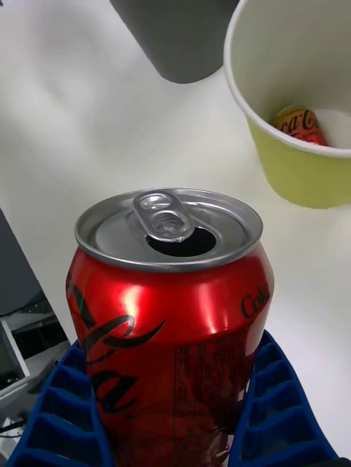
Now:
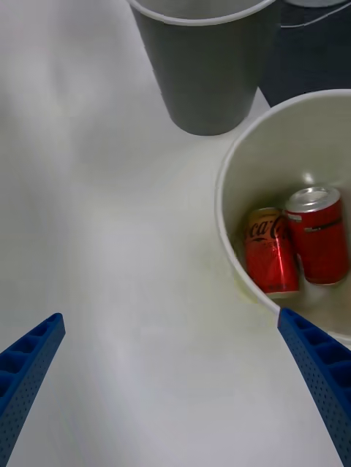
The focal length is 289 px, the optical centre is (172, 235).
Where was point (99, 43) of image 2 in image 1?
[78, 47]
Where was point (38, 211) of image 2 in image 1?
[79, 209]
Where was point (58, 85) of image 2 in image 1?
[57, 98]
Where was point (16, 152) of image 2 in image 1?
[42, 169]
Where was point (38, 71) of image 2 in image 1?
[35, 94]
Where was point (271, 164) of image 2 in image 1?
[273, 58]
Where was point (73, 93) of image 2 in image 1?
[71, 99]
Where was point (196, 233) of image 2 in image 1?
[227, 170]
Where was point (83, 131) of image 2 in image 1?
[92, 127]
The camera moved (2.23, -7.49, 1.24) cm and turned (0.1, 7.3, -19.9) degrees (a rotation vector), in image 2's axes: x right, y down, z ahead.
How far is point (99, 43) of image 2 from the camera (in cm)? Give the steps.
In image 1: (78, 47)
Lens distortion: too large to triangulate
Depth ≈ 61.7 cm
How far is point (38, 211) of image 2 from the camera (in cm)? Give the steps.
In image 1: (79, 209)
Lens distortion: small
With the camera's turn undone = (79, 209) rotated by (-0.1, -7.3, 19.9) degrees = (53, 170)
Disparity in y = 170 − 211 = -41 px
Pixels from centre = 170 − 235 = -65 px
Depth = (focal length × move down − pixels from centre × move ahead) ÷ disparity = (289 × (-7.49) − (-65) × 1.24) ÷ (-41) = (-2164.61 − (-80.6)) ÷ (-41) = -2084.01 ÷ (-41) = 50.8 cm
